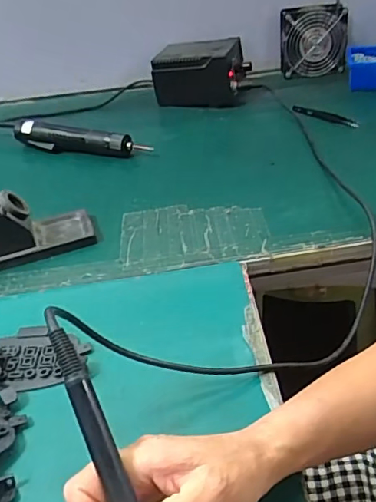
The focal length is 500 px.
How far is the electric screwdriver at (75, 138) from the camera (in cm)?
76.1
